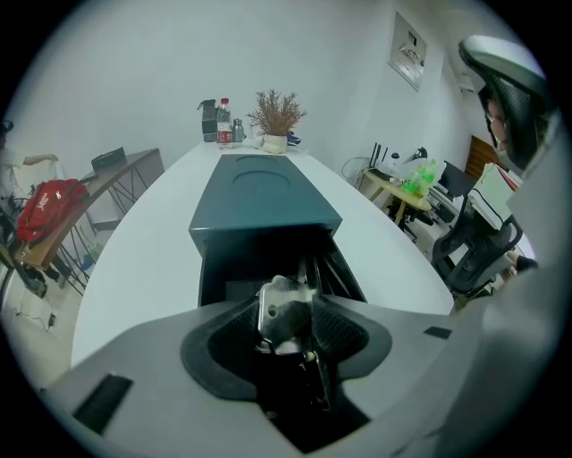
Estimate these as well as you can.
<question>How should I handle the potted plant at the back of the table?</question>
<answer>Hold it by the pot, since the dry-looking branches could snap.</answer>
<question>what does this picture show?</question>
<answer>A fisheye wrist view of a gripper at the open front of a dark teal box on a white table in an office-like room.</answer>
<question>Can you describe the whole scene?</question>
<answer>A gripper is up against the open front of a dark teal box on a long white table, with a bottle and a potted dried plant at the far end. A red bag sits on a side table to the left, and on the right there's a small desk with a green plastic bag and a black office chair. The walls are white, with a framed picture on the right.</answer>
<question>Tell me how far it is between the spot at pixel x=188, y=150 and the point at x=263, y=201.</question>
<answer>121.3 cm</answer>
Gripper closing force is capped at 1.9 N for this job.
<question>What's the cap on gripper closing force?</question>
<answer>It's capped at 1.9 N.</answer>
